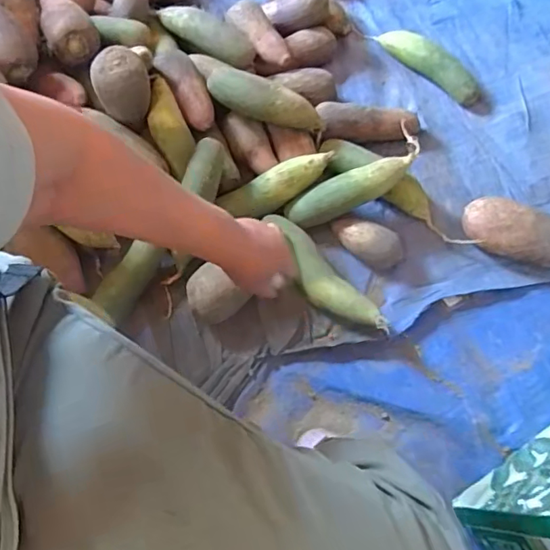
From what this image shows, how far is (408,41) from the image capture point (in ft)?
2.939

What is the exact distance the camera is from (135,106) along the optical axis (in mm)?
697

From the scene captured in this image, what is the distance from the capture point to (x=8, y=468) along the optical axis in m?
0.319

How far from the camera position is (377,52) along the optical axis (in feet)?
3.054

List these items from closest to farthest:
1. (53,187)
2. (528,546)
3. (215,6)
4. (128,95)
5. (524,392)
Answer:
(53,187) → (528,546) → (128,95) → (524,392) → (215,6)

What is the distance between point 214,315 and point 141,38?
45.0 centimetres

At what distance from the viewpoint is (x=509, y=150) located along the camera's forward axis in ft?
2.870

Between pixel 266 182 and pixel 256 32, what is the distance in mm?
263

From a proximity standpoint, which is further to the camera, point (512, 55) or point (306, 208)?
point (512, 55)

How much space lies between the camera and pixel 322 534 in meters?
0.264

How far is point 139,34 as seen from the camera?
2.541ft

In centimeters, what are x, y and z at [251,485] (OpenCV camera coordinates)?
(-1.4, 10.5, 28.1)

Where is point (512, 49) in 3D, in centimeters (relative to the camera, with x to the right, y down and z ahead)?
(41.8, -40.9, 95.0)

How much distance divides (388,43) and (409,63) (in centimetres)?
5.3

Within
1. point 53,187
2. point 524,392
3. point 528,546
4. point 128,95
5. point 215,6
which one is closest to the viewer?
point 53,187

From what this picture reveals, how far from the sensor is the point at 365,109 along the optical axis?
2.679 feet

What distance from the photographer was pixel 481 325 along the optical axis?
78.6 cm

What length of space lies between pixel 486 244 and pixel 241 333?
0.373 m

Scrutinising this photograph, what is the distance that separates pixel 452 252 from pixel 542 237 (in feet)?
0.384

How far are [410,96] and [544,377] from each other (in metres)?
0.490

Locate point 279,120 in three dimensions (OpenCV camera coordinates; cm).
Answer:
(0.3, -24.1, 79.1)

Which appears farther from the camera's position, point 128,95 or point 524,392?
point 524,392

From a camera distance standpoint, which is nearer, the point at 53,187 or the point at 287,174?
the point at 53,187
